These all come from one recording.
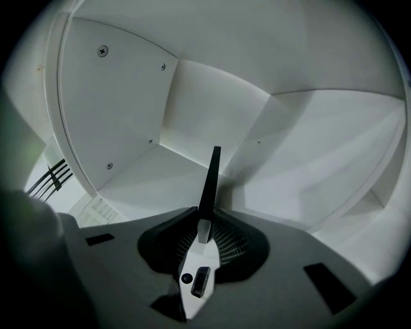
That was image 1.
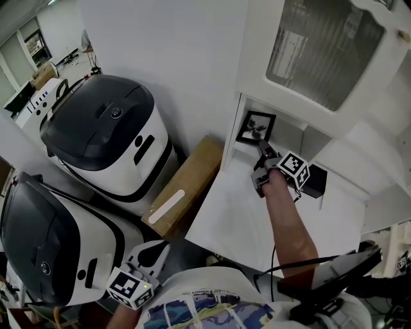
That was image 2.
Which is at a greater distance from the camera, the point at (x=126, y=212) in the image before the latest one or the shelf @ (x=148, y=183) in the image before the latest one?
shelf @ (x=148, y=183) in the image before the latest one

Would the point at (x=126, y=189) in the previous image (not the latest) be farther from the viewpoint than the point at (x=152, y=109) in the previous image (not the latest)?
no

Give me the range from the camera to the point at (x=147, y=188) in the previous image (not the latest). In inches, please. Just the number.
7.1

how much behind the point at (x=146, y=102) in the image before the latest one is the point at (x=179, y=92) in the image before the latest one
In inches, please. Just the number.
2.5

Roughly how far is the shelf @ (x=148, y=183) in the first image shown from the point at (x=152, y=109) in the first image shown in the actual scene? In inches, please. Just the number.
6.6

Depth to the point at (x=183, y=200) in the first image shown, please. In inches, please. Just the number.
7.7

